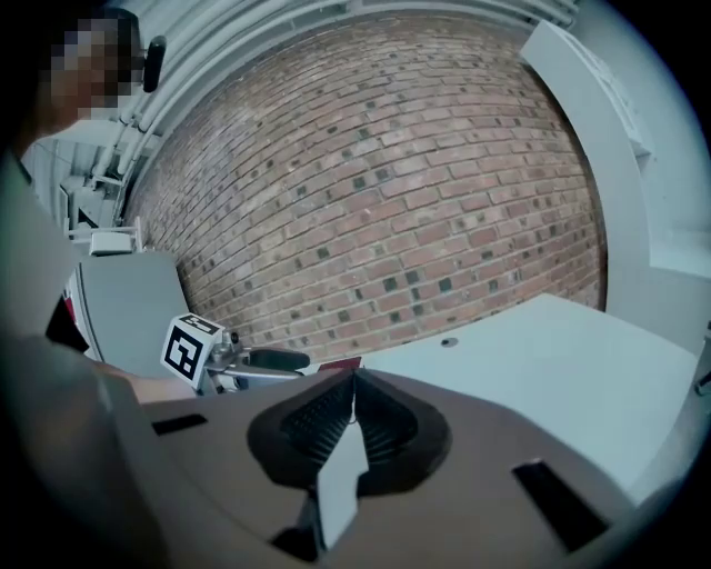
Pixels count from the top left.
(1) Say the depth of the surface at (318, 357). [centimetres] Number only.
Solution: 64.5
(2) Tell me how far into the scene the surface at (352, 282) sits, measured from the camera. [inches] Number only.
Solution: 22.3
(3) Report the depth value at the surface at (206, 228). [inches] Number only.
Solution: 24.3
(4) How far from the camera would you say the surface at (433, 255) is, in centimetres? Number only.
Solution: 51.2
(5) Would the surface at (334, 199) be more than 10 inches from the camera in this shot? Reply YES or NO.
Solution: YES
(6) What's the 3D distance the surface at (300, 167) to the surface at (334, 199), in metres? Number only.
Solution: 0.190
